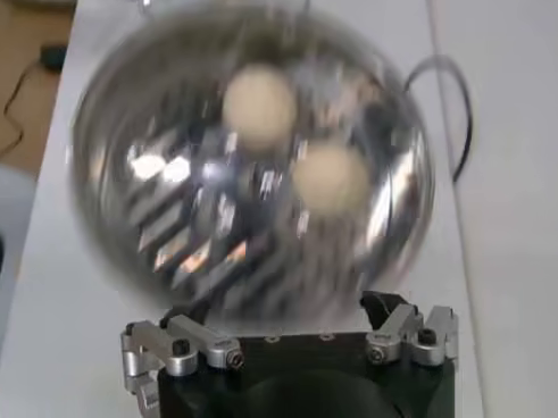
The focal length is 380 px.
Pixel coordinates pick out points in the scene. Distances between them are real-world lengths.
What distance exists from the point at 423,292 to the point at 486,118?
1.072ft

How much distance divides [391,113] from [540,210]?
41.8 centimetres

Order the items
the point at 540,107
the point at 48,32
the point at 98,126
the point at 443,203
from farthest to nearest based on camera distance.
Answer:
the point at 48,32 > the point at 540,107 > the point at 443,203 > the point at 98,126

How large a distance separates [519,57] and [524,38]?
5.0cm

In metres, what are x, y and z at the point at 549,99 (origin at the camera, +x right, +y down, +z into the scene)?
(0.484, -0.196, 0.684)

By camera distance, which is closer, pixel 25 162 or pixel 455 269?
pixel 455 269

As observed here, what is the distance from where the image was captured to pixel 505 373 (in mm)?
514

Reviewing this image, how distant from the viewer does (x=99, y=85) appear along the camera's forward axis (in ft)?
0.992

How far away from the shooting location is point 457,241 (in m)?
0.566

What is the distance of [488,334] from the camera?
1.727 feet

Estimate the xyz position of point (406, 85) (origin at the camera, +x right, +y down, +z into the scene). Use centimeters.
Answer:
(20.9, -20.2, 62.5)

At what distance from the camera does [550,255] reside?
1.923 feet

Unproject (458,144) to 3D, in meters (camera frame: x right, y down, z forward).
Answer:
(0.286, -0.102, 0.606)

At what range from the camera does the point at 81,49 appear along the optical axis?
21.69 inches

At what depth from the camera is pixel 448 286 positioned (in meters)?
0.542

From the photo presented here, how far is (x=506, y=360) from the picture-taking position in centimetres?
52.0

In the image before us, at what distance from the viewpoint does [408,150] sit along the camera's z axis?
13.37 inches

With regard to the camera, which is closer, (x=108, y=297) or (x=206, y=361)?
(x=206, y=361)

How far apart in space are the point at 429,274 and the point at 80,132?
0.475m

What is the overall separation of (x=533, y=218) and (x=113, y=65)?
2.065 ft

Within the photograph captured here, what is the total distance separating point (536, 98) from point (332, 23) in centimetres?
39.0

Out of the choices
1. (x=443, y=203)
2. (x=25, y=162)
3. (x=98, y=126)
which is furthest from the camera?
(x=25, y=162)

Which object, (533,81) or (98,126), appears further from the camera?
(533,81)
